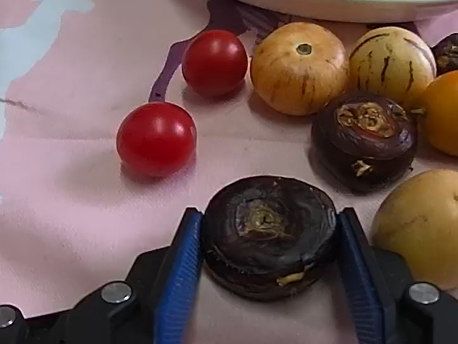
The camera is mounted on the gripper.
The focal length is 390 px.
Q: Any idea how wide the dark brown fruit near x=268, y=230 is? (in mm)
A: Approximately 39 mm
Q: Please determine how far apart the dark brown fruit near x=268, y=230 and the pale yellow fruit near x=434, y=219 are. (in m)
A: Approximately 0.048 m
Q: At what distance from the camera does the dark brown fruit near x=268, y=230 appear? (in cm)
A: Approximately 11.3 cm
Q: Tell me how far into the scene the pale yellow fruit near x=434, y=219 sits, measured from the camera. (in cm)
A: Approximately 10.1 cm
